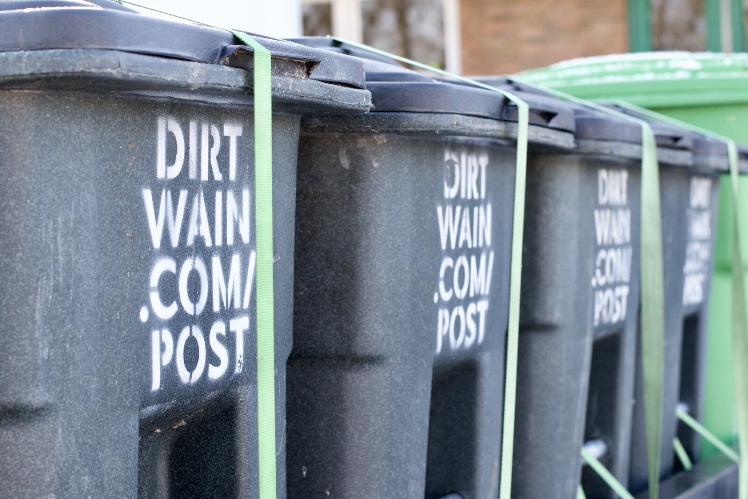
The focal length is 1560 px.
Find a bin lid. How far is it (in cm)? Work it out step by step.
Location: (437, 93)
Endpoints: (291, 39), (572, 128)
Size in pixels = √((572 − 291)² + (128 − 39)²) = 295 px
Physical size ≈ 55.0 cm
Distance from the camera = focal length × physical size / size in pixels = 1560 × 55.0 / 295 = 290.8 cm
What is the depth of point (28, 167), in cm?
235.5
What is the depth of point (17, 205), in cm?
235.6
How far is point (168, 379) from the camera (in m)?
2.522
